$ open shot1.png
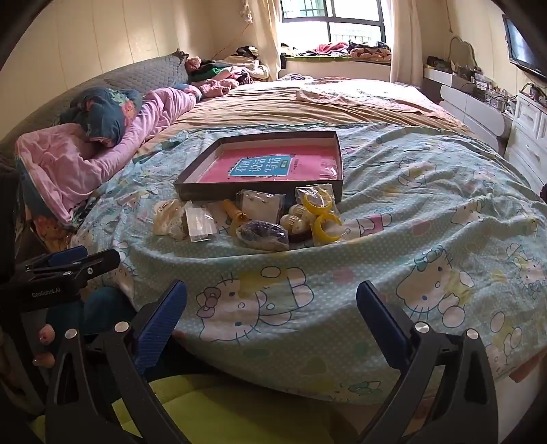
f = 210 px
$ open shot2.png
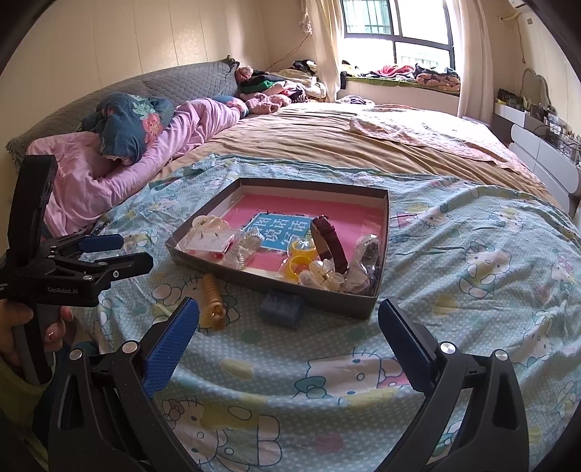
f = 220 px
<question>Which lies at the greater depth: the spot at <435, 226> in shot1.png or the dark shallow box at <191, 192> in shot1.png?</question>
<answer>the dark shallow box at <191, 192> in shot1.png</answer>
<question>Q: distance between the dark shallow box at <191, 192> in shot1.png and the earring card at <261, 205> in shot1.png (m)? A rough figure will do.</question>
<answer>about 0.15 meters</answer>
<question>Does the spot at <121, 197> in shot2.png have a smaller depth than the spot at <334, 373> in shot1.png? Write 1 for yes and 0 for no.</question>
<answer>0</answer>
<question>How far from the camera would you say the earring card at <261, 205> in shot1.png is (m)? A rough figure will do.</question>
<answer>about 0.29 meters</answer>
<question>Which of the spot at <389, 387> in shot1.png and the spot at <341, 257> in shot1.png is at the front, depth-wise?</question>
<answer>the spot at <389, 387> in shot1.png</answer>
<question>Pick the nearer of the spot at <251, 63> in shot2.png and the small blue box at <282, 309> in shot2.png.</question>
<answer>the small blue box at <282, 309> in shot2.png</answer>
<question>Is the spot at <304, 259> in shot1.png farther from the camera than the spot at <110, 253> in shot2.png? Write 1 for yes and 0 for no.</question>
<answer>0</answer>
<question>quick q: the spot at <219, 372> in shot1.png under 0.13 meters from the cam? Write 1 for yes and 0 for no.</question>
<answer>0</answer>
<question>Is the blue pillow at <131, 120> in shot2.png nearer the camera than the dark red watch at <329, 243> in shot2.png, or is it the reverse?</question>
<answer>the dark red watch</answer>
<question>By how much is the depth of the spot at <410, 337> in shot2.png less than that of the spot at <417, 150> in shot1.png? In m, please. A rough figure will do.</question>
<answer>0.31 meters</answer>
